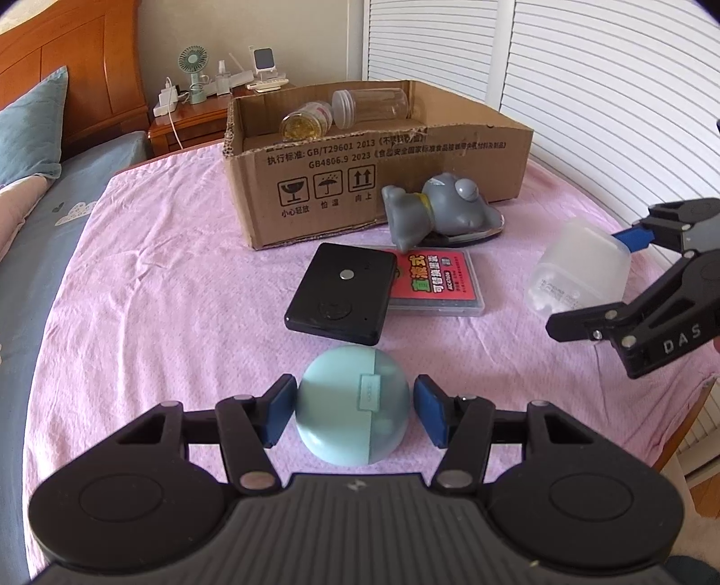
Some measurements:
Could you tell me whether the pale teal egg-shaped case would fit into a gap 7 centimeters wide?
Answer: yes
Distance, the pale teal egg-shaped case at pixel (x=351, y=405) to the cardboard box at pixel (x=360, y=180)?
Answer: 15.6 centimeters
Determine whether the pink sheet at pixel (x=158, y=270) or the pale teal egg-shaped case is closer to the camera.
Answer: the pale teal egg-shaped case
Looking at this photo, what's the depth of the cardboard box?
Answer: 22.3 centimeters
